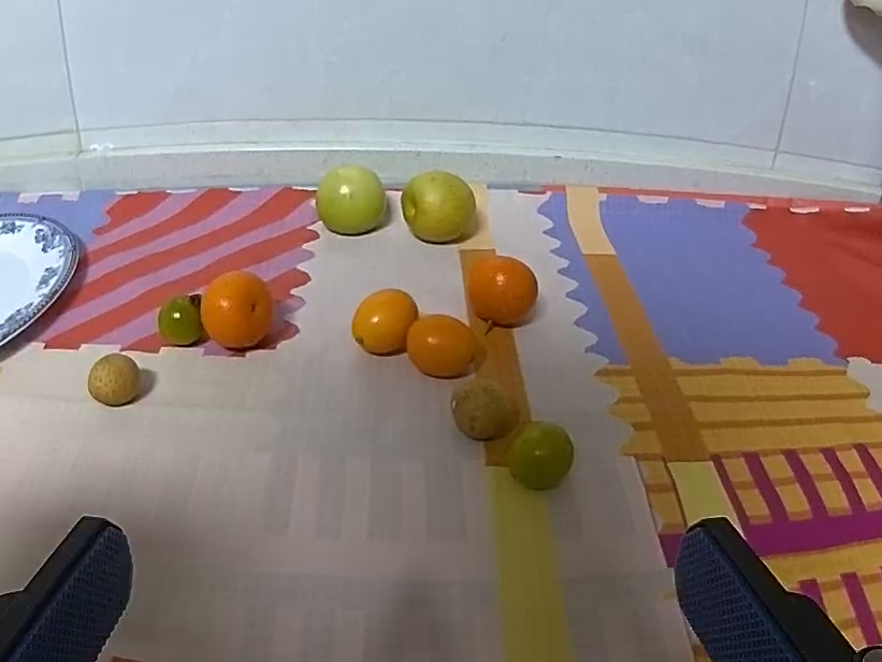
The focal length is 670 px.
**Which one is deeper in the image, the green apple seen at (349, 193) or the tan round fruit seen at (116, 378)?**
It's the green apple.

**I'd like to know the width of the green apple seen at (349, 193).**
Approximately 48 millimeters.

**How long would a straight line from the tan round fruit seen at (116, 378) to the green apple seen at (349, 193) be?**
Looks like 208 millimeters.

